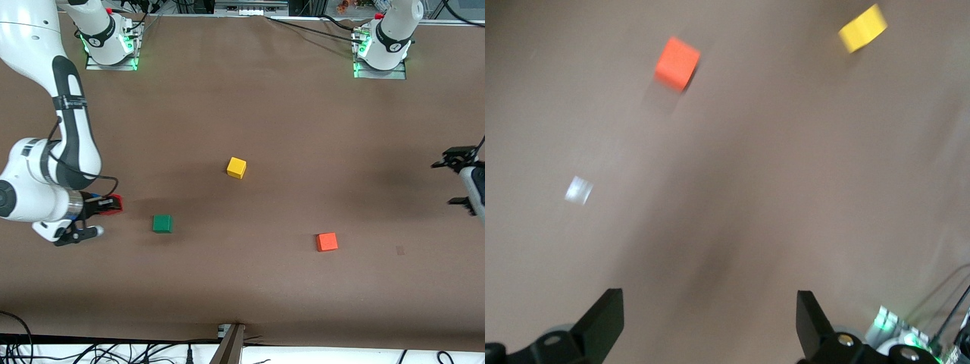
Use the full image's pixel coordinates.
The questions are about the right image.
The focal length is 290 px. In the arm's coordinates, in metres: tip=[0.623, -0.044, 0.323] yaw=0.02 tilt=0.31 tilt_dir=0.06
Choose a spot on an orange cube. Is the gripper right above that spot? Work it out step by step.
Orange cube: pixel (676, 63)
Spot straight below the gripper: (662, 210)
Error right in the picture ~ 0.024 m
Error up in the picture ~ 0.225 m
Picture right, in the arm's axes = (cos(yaw), sin(yaw)) = (cos(0.02), sin(0.02)) = (1.000, 0.020)
Picture up, in the arm's axes = (-sin(yaw), cos(yaw)) = (-0.020, 1.000)
Move = error right * picture right + error up * picture up = 0.024 * (1.000, 0.020) + 0.225 * (-0.020, 1.000) = (0.019, 0.225) m
Target = tip + move = (0.623, -0.044) + (0.019, 0.225) = (0.642, 0.181) m
Length of the move = sqrt(0.019**2 + 0.225**2) = 0.226 m
Lined up (within 0.02 m)? 0.226 >= 0.02, so no
